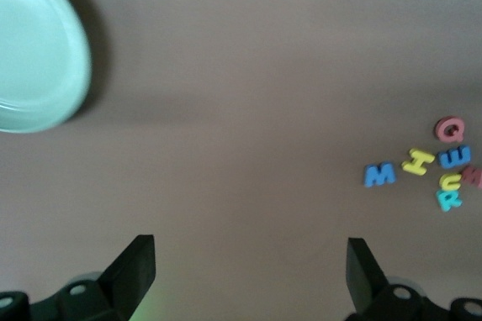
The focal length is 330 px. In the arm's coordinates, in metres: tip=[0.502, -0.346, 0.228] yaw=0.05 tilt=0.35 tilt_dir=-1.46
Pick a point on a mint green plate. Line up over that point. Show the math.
Mint green plate: pixel (45, 67)
Where the gripper would land: (257, 97)
Error right in the image ≈ -0.231 m
Error up in the image ≈ 0.044 m
Image right, in the arm's axes = (cos(yaw), sin(yaw)) = (cos(0.05), sin(0.05)) = (0.999, 0.050)
Image up, in the arm's axes = (-sin(yaw), cos(yaw)) = (-0.050, 0.999)
Move = error right × image right + error up × image up = -0.231 × (0.999, 0.050) + 0.044 × (-0.050, 0.999) = (-0.233, 0.032) m
Target = tip + move = (0.502, -0.346) + (-0.233, 0.032) = (0.269, -0.314) m
Length of the move = √((-0.233)² + 0.032²) = 0.235 m
Lined up before moving (within 0.02 m)? 0.235 ≥ 0.02, so no
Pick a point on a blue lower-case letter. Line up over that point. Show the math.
Blue lower-case letter: pixel (380, 175)
Where the gripper would land: (257, 97)
Error right in the image ≈ 0.157 m
Error up in the image ≈ -0.110 m
Image right, in the arm's axes = (cos(yaw), sin(yaw)) = (cos(0.05), sin(0.05)) = (0.999, 0.050)
Image up, in the arm's axes = (-sin(yaw), cos(yaw)) = (-0.050, 0.999)
Move = error right × image right + error up × image up = 0.157 × (0.999, 0.050) + (-0.110) × (-0.050, 0.999) = (0.162, -0.102) m
Target = tip + move = (0.502, -0.346) + (0.162, -0.102) = (0.664, -0.448) m
Length of the move = √(0.162² + (-0.102)²) = 0.191 m
Lined up before moving (within 0.02 m)? 0.191 ≥ 0.02, so no
